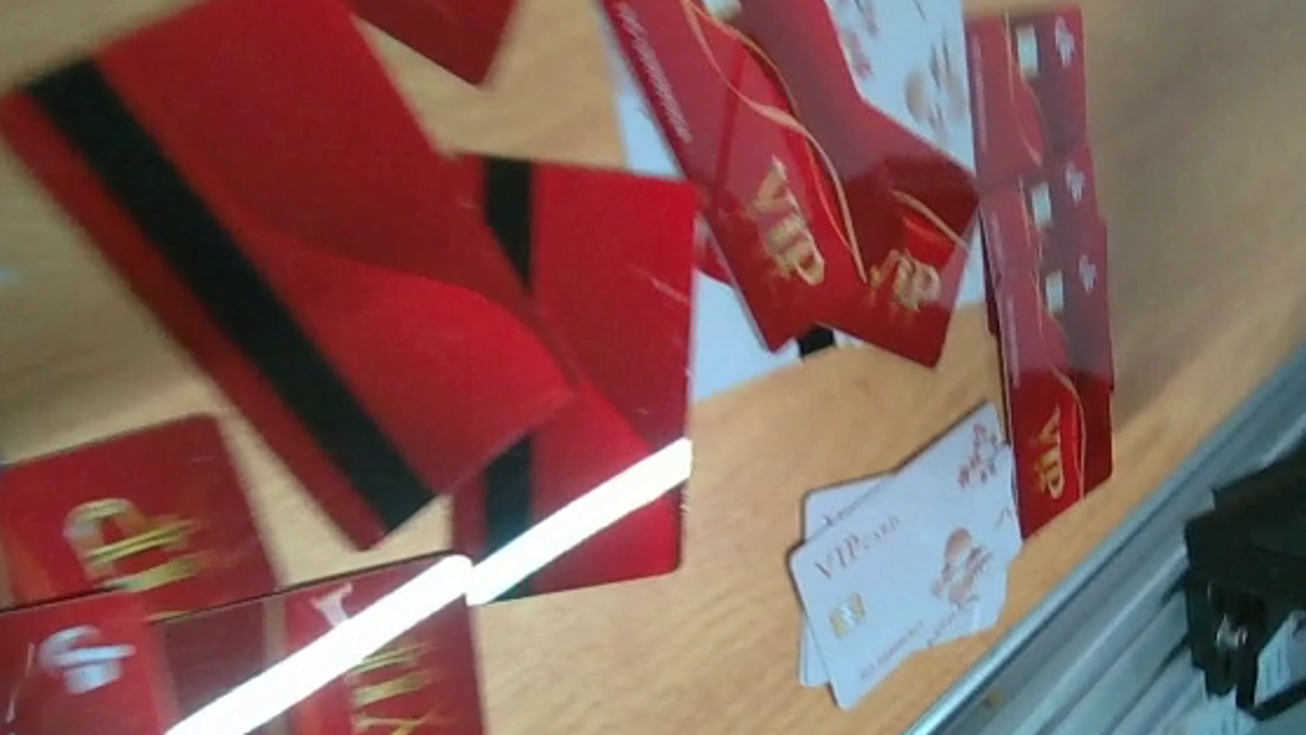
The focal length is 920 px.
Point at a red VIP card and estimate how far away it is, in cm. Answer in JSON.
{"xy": [230, 148], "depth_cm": 14.1}
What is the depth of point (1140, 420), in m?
0.328
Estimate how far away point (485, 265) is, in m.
0.170
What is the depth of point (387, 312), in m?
0.161
